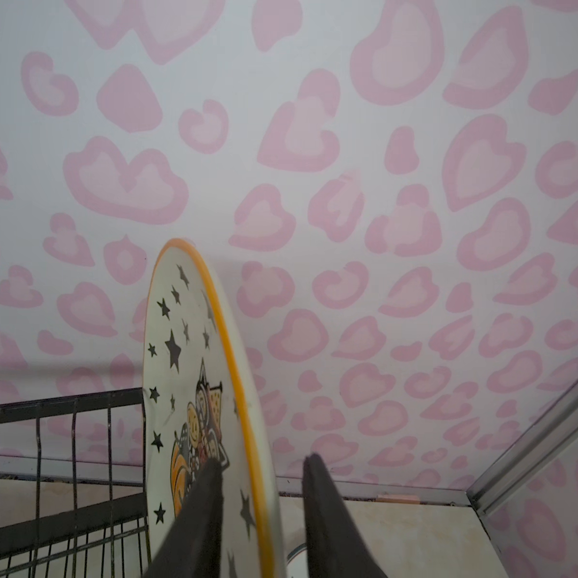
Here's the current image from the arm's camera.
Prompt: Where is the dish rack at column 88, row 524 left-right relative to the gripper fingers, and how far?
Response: 0.189 metres to the left

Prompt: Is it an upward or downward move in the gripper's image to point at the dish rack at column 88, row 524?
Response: down

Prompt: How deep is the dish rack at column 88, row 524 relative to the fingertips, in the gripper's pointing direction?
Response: roughly 0.151 metres

